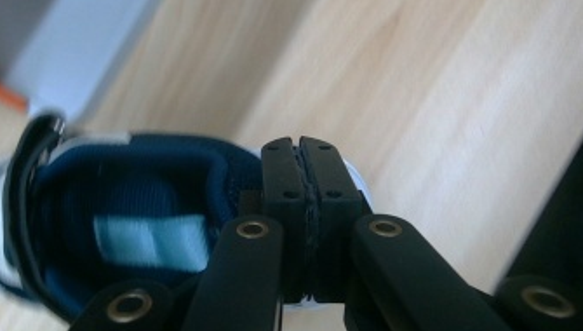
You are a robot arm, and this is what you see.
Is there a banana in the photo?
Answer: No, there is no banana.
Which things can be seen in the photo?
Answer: A black gripper, a dark blue shoe with a light blue patch inside, and part of a pale object with an orange area in the upper left corner are visible.
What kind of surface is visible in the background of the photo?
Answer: The background is a light-coloured surface with a wood-grain pattern.
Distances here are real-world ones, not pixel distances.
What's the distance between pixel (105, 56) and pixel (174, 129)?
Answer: 2.4 inches
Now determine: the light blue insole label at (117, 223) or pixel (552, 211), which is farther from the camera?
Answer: pixel (552, 211)
